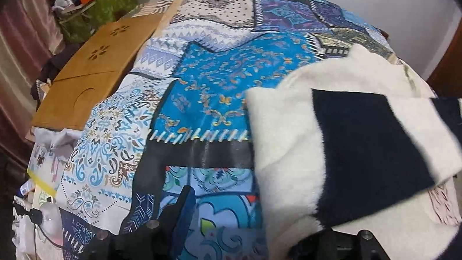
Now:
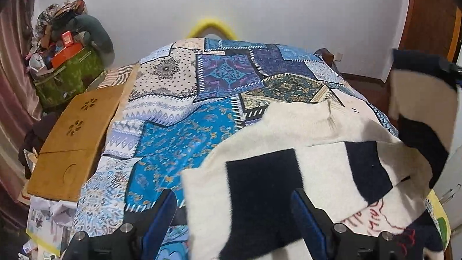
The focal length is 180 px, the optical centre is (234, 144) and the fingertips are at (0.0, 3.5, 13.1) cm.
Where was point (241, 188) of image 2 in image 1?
[333, 127]
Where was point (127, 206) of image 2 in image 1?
[154, 133]
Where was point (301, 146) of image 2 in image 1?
[391, 95]
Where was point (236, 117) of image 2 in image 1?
[312, 50]
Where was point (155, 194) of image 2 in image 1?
[202, 118]
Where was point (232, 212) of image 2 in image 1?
[326, 155]
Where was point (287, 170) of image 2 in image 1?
[383, 115]
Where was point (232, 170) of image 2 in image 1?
[319, 102]
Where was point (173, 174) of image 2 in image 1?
[232, 95]
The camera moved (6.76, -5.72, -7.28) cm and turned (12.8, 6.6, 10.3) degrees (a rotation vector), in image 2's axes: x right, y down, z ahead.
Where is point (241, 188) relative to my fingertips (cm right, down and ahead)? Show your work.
Match in image 1: (333, 127)
Lens distortion: too large to triangulate
Depth ≈ 23.3 cm
Right of the camera ≈ 1.0 cm
Down from the camera ≈ 5.9 cm
From the fingertips = (right, down, depth) - fingertips = (1.0, 5.9, 23.3) - (0.0, 3.5, 13.1) = (1.0, 2.4, 10.2) cm
Between the fingers? no
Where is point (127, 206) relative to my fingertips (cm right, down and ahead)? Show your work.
Match in image 1: (154, 133)
Lens distortion: too large to triangulate
Depth ≈ 25.6 cm
Right of the camera ≈ -18.2 cm
Down from the camera ≈ 10.6 cm
From the fingertips = (right, down, depth) - fingertips = (-18.2, 10.6, 25.6) - (0.0, 3.5, 13.1) = (-18.2, 7.1, 12.5) cm
Between the fingers? no
